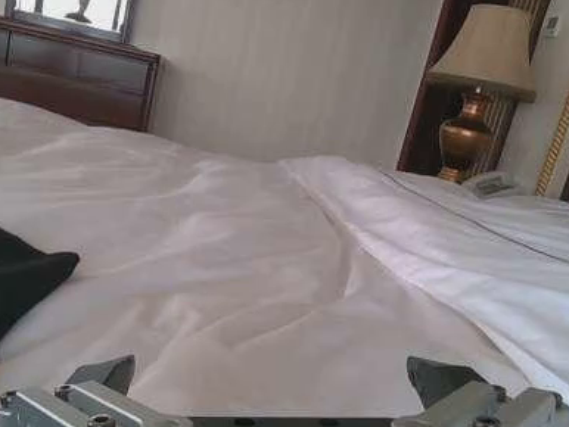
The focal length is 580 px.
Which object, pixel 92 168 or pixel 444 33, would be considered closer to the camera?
pixel 92 168

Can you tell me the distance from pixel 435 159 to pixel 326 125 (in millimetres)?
706

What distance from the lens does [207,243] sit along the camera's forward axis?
2.112ft

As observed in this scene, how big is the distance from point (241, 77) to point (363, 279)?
3030 millimetres

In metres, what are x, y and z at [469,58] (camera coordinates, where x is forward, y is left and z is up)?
(2.301, -0.712, 0.601)

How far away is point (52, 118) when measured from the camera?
54.87 inches

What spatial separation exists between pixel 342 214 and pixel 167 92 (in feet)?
8.805

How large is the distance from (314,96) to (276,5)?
58.6cm

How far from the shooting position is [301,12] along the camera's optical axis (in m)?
3.503

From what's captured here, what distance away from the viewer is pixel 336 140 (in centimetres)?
370.3

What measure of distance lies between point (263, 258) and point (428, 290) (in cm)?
19.1

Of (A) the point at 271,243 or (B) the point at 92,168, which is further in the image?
(B) the point at 92,168

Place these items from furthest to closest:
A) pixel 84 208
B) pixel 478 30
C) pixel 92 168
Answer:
pixel 478 30 > pixel 92 168 > pixel 84 208

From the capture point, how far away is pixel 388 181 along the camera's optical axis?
1.138 metres

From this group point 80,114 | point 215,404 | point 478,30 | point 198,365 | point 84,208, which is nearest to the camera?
point 215,404

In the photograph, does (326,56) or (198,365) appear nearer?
(198,365)

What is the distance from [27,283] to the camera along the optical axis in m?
0.416

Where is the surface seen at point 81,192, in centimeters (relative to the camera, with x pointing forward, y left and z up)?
(72.9, 26.1, 2.8)

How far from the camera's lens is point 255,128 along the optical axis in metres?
3.616

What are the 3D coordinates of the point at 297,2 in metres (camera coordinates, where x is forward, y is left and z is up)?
(3.486, -0.070, 1.258)

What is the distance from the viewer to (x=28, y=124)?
1.169 meters

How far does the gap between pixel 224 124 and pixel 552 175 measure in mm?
1979

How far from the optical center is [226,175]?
106.0cm
